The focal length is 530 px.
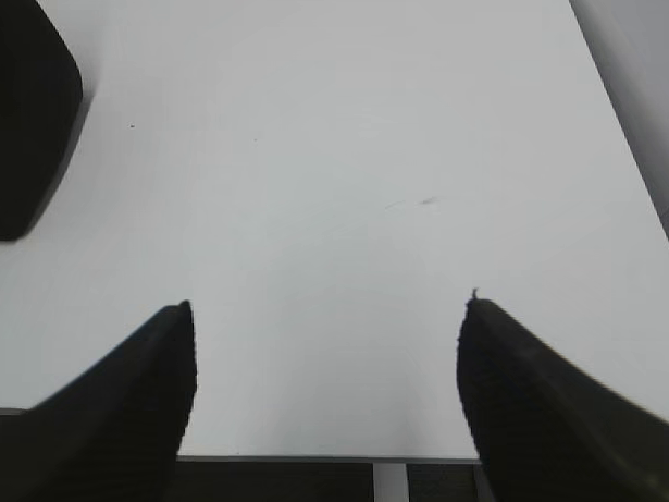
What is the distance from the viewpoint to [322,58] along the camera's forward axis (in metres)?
0.467

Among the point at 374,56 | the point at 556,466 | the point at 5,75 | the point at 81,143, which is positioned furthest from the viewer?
the point at 374,56

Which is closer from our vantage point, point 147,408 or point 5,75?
point 147,408

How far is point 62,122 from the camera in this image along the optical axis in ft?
1.313

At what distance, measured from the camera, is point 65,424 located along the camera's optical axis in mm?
75

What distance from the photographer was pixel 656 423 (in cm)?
7.5

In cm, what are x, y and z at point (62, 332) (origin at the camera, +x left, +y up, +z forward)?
(16.6, -5.0, 33.0)

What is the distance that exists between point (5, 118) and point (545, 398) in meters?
0.371

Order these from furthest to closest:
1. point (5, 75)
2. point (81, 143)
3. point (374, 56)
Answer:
point (374, 56)
point (81, 143)
point (5, 75)

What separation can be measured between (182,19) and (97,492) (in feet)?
1.611

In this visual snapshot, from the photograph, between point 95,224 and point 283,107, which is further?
point 283,107

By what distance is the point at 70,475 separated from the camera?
0.065 m

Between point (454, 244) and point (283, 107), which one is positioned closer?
point (454, 244)

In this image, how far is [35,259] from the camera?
35.4 centimetres

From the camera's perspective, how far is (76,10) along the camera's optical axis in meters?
0.483

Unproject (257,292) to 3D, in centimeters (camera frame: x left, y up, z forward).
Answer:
(5.0, -2.7, 34.9)

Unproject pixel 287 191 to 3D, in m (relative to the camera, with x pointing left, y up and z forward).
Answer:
(0.034, 0.044, 0.392)

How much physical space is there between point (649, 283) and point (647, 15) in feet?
0.865

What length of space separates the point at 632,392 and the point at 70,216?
1.252 feet

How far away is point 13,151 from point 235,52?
20.1 centimetres

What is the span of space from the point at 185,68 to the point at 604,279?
367 millimetres

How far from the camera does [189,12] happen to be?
490mm

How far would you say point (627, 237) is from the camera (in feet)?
1.258
